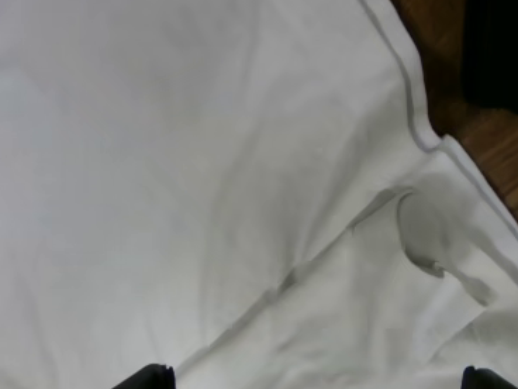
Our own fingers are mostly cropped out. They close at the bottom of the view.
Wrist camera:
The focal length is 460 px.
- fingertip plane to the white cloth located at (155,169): 14.9 cm
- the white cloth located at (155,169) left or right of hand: left
